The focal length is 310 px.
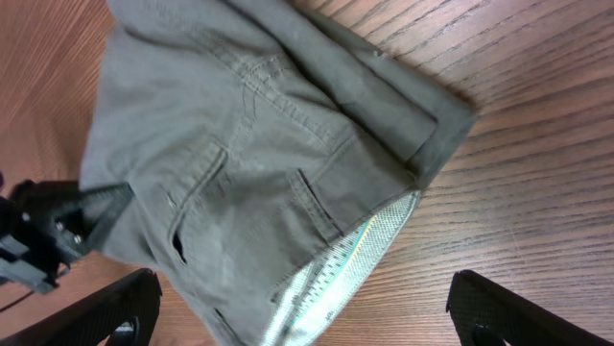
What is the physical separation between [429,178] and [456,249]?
5.2 cm

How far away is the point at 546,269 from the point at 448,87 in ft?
0.397

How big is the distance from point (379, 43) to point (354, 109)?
4.0cm

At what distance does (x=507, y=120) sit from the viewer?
0.540 feet

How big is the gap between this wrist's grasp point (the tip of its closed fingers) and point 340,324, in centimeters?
20.7

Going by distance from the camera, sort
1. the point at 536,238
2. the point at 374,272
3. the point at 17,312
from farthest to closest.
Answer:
1. the point at 17,312
2. the point at 374,272
3. the point at 536,238

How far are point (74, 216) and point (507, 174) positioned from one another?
34.9 centimetres

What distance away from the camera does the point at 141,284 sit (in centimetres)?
8.5

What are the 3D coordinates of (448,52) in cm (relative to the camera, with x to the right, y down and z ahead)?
(7.7, -6.4, 16.6)

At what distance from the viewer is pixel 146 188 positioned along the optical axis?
0.910ft

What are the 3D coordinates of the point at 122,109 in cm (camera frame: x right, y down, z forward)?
(-15.5, -5.3, 26.3)

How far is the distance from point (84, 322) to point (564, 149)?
206mm

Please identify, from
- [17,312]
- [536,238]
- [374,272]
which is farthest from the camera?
[17,312]

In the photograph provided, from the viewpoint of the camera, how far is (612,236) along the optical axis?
6.33 inches

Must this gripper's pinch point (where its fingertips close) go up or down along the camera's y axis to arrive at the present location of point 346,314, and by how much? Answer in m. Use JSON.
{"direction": "down", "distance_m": 0.088}

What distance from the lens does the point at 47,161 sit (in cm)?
42.8

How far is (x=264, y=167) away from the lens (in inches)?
8.70

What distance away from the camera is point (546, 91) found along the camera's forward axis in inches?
6.01

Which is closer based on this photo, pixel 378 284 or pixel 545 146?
pixel 545 146

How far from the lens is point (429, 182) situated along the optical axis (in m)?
0.193

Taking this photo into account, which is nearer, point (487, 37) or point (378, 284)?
point (487, 37)

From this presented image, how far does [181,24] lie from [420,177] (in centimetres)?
19.5

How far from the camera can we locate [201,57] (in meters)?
0.217

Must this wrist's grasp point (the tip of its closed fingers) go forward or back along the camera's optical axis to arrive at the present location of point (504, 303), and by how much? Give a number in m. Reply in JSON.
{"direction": "back", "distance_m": 0.024}

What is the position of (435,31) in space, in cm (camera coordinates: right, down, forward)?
(7.0, -7.5, 16.6)

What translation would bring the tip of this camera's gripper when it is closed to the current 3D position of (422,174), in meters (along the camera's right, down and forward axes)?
(0.073, -0.033, 0.096)

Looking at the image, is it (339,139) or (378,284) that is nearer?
(339,139)
